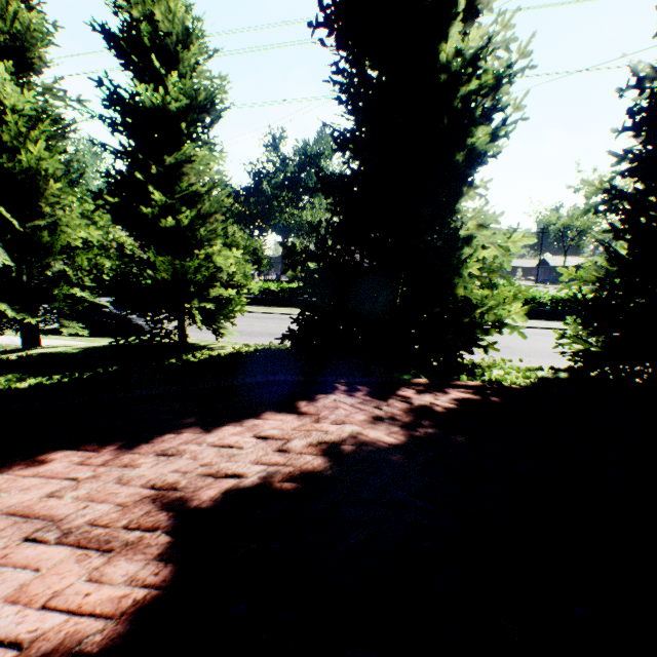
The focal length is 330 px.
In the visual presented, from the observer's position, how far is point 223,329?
858 cm

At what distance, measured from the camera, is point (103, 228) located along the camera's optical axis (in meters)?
10.8

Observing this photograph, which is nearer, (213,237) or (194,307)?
(194,307)

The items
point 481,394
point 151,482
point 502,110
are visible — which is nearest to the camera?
point 151,482

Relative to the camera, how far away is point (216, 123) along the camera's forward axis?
8.28 m

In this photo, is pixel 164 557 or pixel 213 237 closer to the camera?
pixel 164 557

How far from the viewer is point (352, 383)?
480cm

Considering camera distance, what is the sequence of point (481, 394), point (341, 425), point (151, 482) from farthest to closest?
point (481, 394) → point (341, 425) → point (151, 482)

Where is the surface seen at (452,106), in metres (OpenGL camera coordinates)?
(1.99, 3.57, -5.28)

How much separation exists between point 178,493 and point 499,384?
459 cm

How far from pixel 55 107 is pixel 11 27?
1.88 meters

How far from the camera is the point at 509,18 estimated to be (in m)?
5.21

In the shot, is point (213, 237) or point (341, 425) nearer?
point (341, 425)

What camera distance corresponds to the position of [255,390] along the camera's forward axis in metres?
4.35

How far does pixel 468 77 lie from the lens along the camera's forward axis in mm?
5398

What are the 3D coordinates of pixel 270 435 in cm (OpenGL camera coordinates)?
(-57, -105, -320)

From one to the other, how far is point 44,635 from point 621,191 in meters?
9.26

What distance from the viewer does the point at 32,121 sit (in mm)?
8812

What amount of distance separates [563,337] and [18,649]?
9238mm

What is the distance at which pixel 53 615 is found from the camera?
154 cm

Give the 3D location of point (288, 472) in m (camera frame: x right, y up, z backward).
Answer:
(-0.32, -1.16, -2.64)

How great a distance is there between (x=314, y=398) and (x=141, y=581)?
2.58 meters

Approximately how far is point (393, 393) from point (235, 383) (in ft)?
7.13
